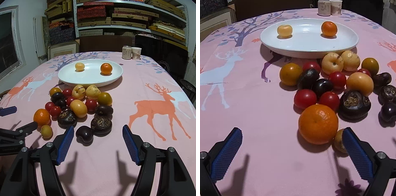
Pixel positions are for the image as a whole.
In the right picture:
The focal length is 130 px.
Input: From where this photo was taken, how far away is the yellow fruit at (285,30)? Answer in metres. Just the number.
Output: 0.304
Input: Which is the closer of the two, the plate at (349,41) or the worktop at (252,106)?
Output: worktop
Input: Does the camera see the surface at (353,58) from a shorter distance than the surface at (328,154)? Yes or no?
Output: no
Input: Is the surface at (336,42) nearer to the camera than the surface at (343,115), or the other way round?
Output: surface at (343,115)
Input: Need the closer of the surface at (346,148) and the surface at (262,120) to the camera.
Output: surface at (346,148)
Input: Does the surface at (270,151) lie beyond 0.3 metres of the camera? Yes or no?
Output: no
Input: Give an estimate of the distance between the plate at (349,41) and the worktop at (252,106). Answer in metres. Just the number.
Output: 0.277
